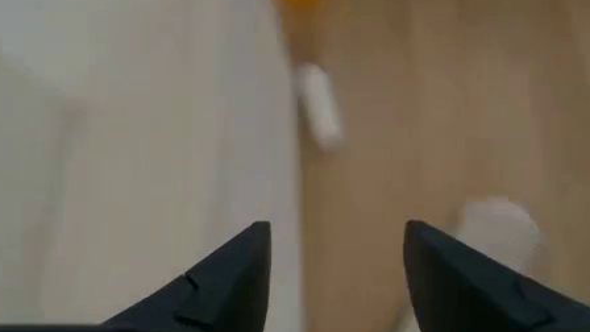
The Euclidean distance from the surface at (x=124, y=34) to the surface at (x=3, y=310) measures 10.8 inches.
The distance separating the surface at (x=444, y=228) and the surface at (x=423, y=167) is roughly 2.1 inches.
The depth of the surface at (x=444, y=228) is 13.0 inches.
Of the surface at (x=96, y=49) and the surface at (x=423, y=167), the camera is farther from the surface at (x=96, y=49).
